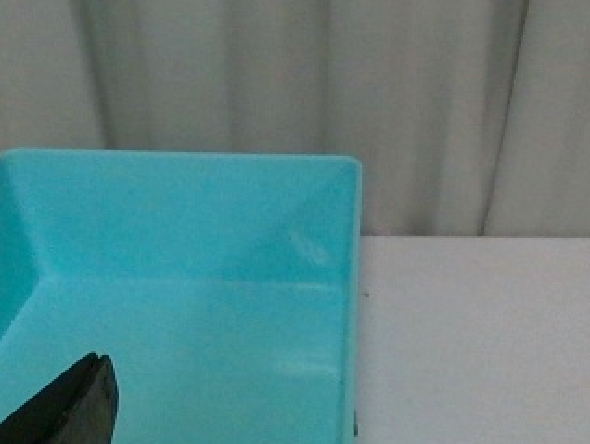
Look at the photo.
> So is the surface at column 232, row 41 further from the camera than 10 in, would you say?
Yes.
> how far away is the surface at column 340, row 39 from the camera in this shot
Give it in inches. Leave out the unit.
19.2
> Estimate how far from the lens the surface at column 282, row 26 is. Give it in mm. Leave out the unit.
492
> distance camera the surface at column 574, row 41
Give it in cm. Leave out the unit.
46.9
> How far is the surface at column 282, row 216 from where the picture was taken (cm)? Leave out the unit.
50.1
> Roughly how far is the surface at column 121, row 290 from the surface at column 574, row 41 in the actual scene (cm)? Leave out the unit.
35.2
